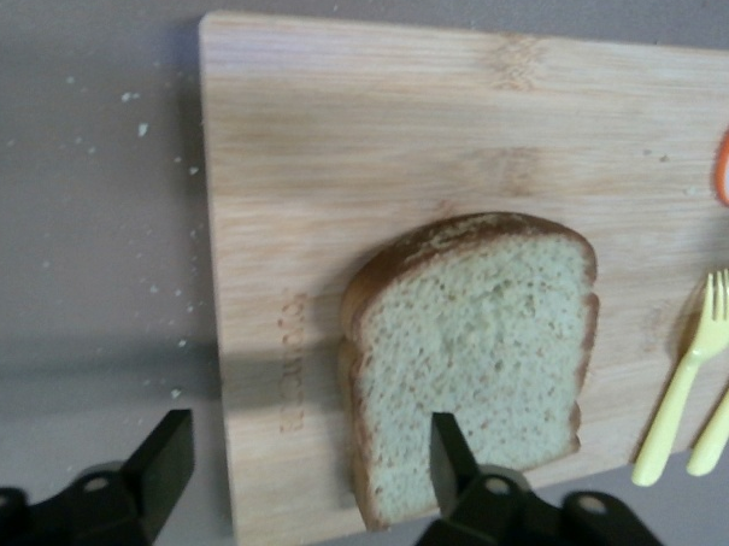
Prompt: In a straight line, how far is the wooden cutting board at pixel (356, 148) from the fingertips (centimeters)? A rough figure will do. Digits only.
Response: 10

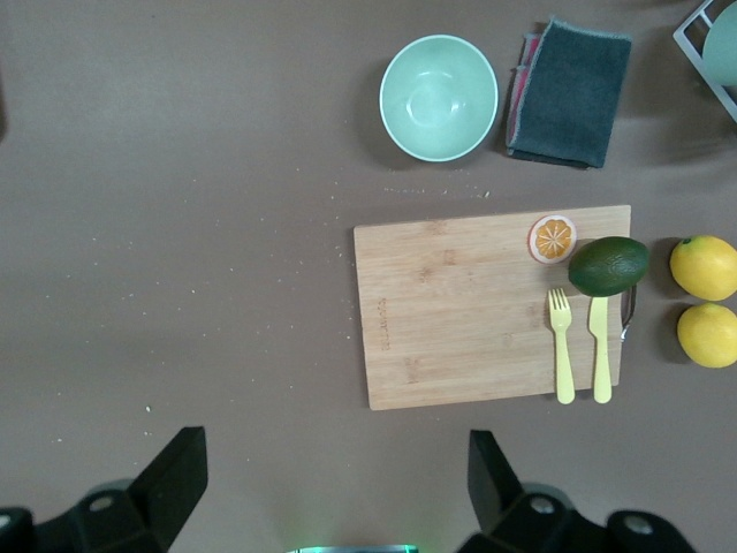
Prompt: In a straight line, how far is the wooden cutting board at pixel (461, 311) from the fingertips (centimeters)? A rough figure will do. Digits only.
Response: 40

